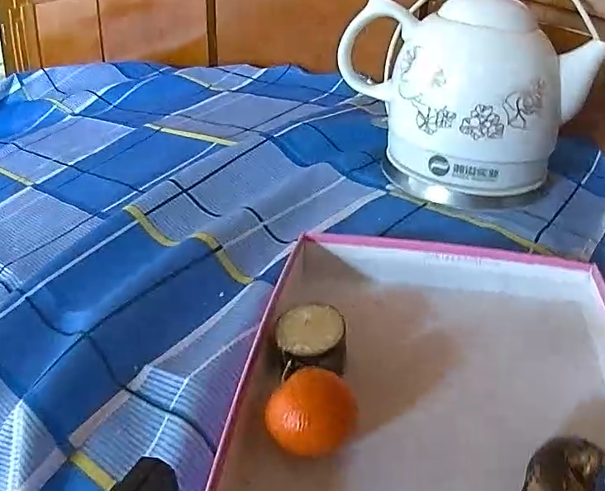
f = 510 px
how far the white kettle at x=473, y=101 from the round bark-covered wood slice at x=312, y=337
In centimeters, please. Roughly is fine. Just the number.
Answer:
23
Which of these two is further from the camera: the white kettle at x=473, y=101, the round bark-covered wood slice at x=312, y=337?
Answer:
white kettle
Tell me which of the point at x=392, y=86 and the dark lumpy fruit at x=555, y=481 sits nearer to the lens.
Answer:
dark lumpy fruit at x=555, y=481
